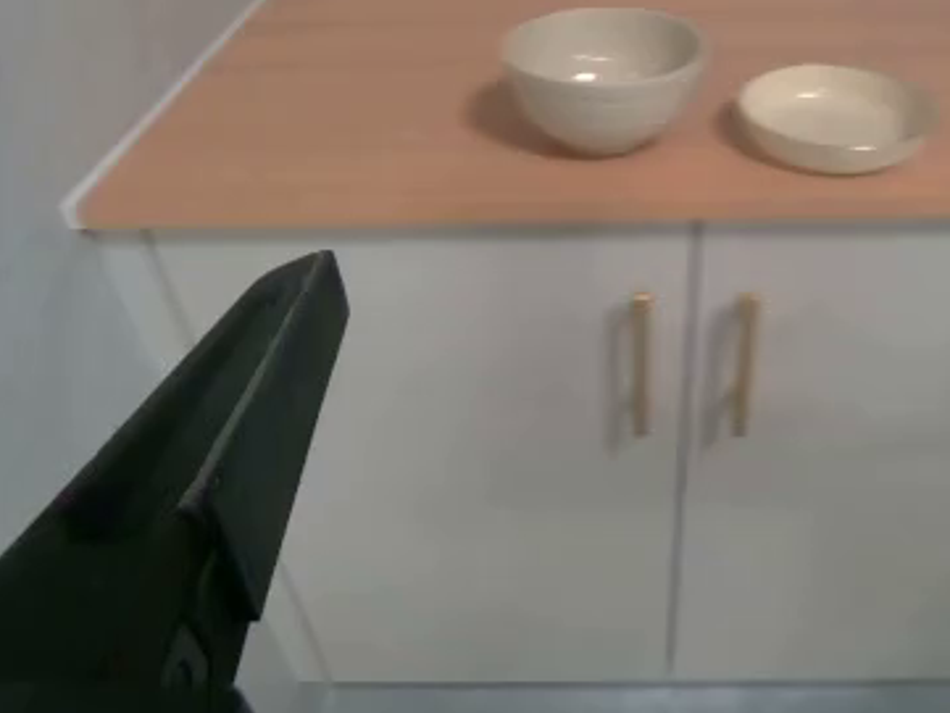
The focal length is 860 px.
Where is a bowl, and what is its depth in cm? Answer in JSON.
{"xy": [617, 96], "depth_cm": 52.7}
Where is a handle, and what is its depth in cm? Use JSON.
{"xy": [746, 301], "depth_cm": 60.9}
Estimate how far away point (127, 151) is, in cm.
59.7
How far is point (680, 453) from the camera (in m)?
0.724
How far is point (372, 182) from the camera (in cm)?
55.1
